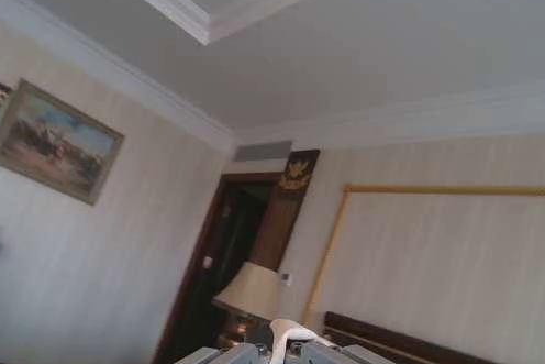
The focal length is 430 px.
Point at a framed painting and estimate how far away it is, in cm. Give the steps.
Location: (46, 141)
Opposite edges: (38, 181), (72, 108)
Size in pixels = √((72 - 38)² + (181 - 108)²) = 81 px
Real size ≈ 59.8 cm
Distance from the camera = focal length · real size / size in pixels = 430 · 59.8 / 81 = 317.5 cm
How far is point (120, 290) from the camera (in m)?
3.59
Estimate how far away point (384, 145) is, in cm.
267.7
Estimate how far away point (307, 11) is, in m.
2.11
